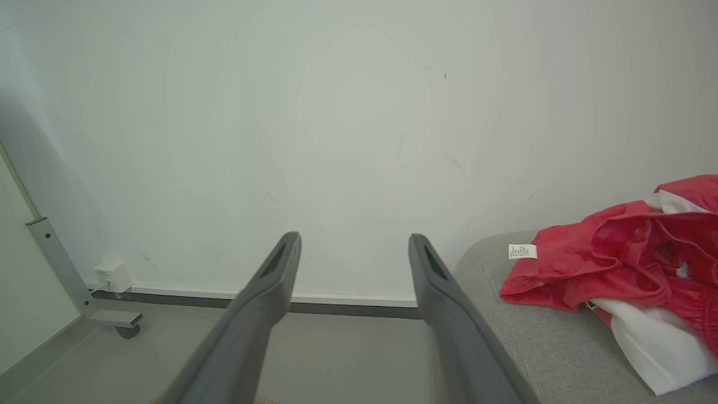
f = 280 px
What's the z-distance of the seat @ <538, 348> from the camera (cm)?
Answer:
About 26.9 cm.
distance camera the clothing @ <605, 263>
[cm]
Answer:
Roughly 24.7 cm.
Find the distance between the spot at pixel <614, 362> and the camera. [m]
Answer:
Roughly 0.224 m.
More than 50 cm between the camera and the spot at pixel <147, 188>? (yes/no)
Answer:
Yes.
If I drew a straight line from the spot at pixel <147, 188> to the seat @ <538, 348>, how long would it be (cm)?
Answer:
My estimate is 91.7 cm.
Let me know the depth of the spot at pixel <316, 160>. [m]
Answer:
Roughly 0.621 m from the viewpoint.
